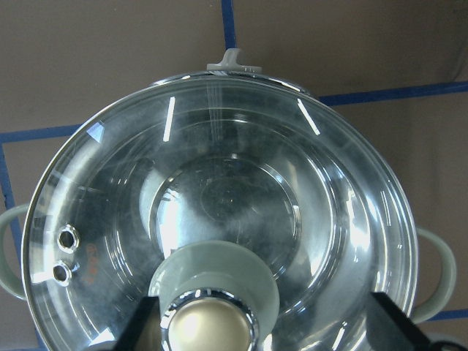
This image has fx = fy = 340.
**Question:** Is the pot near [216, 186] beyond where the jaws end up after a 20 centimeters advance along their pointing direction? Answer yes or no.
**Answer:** No

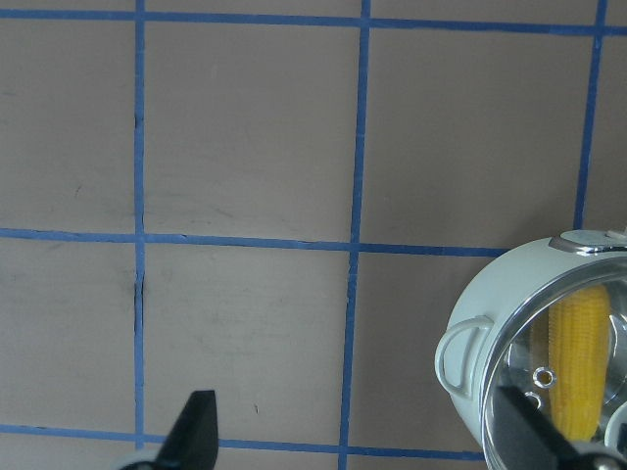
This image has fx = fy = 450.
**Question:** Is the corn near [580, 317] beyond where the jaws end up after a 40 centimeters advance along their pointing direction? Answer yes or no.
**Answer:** No

